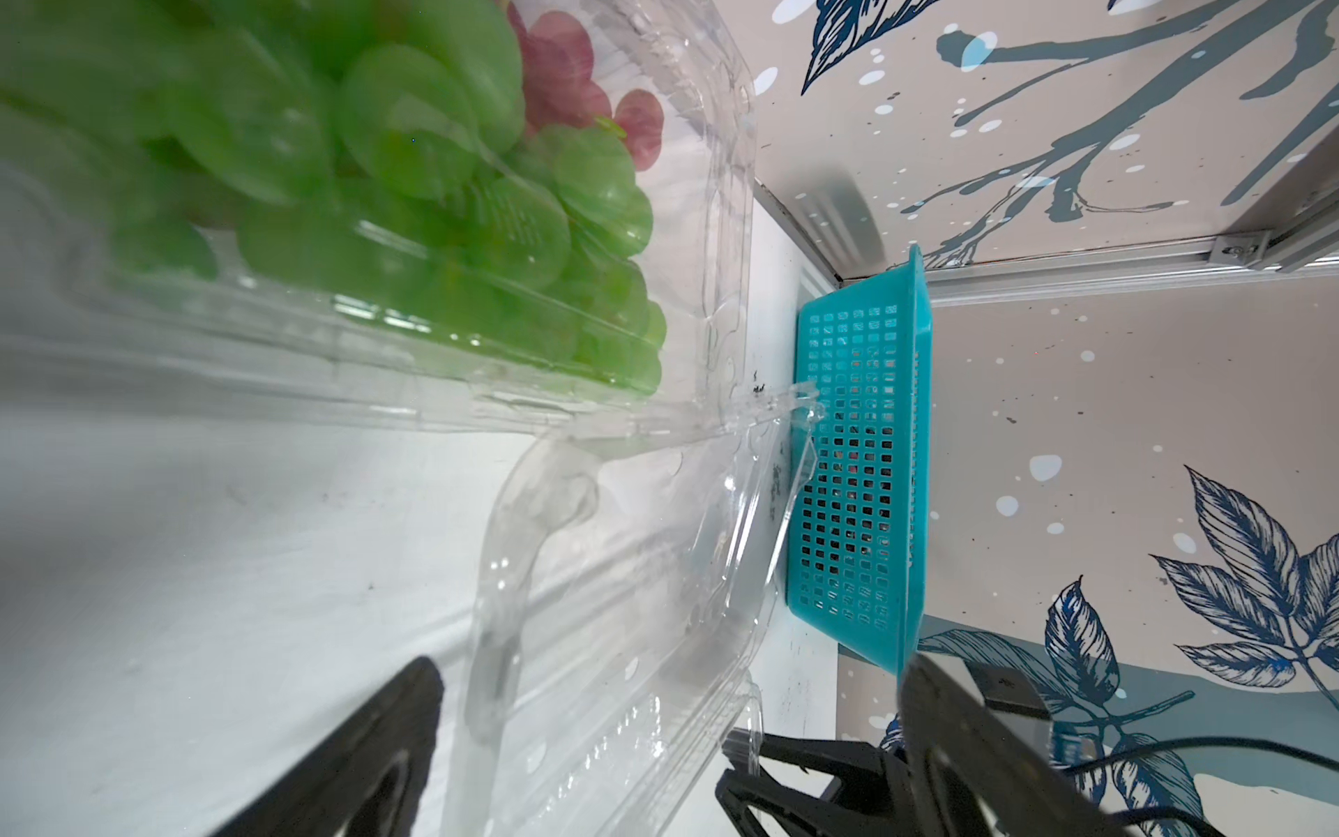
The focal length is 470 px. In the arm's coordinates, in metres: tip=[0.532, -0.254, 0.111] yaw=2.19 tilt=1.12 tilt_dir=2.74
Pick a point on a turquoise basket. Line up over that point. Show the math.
Turquoise basket: at (867, 329)
Spot straight below the gripper: (406, 596)
Offset right in the image ≈ 0.355 m
Offset up in the image ≈ 0.122 m
Image right, in the arm's axes = (cos(yaw), sin(yaw)) = (cos(2.19), sin(2.19)) = (-0.580, 0.814)
Image up, in the arm's axes = (-sin(yaw), cos(yaw)) = (-0.814, -0.580)
Move = offset right × image right + offset up × image up = 0.355 × (-0.580, 0.814) + 0.122 × (-0.814, -0.580) = (-0.305, 0.218) m
Target = tip + move = (0.532, -0.254) + (-0.305, 0.218) = (0.227, -0.036) m
Distance to move = √((-0.305)² + 0.218²) = 0.375 m
Already lined up (within 0.02 m)? 0.375 ≥ 0.02, so no
